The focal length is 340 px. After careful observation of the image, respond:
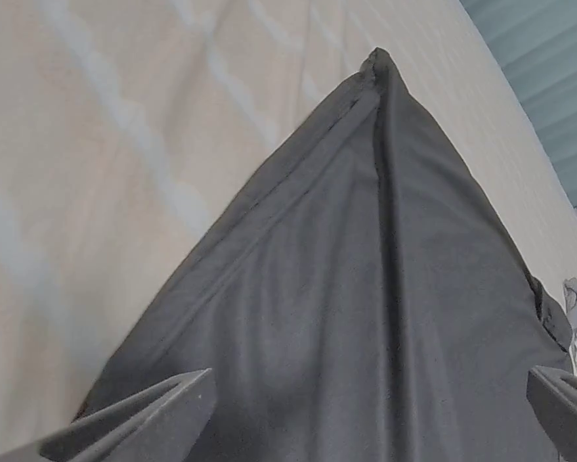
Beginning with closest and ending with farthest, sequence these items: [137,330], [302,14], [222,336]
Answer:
[137,330] < [222,336] < [302,14]

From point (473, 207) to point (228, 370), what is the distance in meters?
0.342

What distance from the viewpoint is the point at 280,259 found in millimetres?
186

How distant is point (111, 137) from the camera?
0.501ft

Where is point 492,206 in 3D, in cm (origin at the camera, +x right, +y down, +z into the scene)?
(27.7, -3.1, 41.0)

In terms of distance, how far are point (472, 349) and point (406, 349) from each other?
0.352 ft

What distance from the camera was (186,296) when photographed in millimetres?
151

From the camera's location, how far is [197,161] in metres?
0.179

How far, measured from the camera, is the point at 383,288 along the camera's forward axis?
0.230m

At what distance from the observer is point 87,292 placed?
131mm

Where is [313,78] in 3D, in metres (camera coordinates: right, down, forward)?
(0.017, -0.121, 0.257)

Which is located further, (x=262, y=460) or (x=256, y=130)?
(x=256, y=130)

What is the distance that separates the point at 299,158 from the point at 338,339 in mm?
112

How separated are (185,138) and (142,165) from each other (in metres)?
0.029

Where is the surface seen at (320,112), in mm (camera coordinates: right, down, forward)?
(21, -87, 240)

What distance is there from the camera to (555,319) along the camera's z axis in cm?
44.4

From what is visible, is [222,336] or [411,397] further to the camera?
[411,397]

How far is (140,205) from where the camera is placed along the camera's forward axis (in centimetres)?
15.4

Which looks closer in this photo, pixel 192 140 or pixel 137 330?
pixel 137 330

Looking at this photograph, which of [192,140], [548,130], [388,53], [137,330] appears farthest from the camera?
[548,130]

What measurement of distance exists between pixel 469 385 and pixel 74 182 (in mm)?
316

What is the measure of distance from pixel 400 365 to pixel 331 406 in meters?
0.065

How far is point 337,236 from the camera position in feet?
0.709
